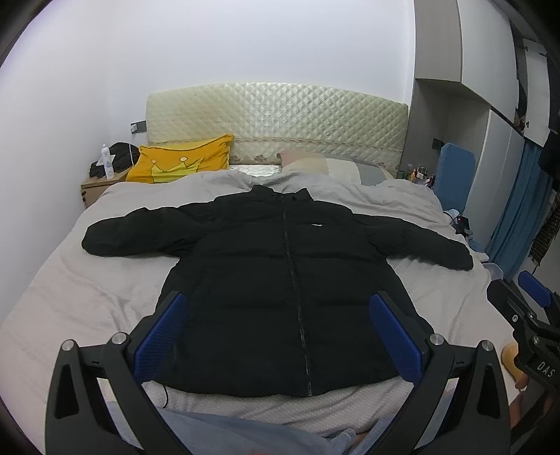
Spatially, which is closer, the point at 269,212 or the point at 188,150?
the point at 269,212

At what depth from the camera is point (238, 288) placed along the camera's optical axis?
424mm

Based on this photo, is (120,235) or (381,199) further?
(381,199)

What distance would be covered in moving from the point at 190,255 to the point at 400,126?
145.7cm

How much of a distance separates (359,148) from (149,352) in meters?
1.449

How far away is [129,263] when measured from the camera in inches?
20.31

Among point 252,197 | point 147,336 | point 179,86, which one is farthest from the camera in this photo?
point 179,86

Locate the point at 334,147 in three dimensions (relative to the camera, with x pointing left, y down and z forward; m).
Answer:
(-0.343, -0.508, 1.273)

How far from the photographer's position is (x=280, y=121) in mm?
1197

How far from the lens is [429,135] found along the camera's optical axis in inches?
48.32

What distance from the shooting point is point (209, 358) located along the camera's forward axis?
286 millimetres

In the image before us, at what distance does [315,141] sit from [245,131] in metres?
0.435

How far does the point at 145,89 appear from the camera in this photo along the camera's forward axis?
3.462 feet

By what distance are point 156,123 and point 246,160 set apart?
68.2cm

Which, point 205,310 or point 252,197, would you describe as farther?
point 252,197

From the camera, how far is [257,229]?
0.626 metres

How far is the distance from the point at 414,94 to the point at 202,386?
1.775 meters

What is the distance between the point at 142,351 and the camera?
0.201 ft

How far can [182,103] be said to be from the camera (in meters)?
1.087

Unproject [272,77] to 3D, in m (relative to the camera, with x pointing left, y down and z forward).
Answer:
(0.042, -0.928, 1.106)

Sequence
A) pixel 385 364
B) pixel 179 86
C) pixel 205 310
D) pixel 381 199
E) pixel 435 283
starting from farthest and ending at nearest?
pixel 179 86, pixel 381 199, pixel 435 283, pixel 205 310, pixel 385 364

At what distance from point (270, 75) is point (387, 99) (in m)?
0.769

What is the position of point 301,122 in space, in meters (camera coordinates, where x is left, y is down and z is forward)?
(-0.132, -0.637, 1.200)
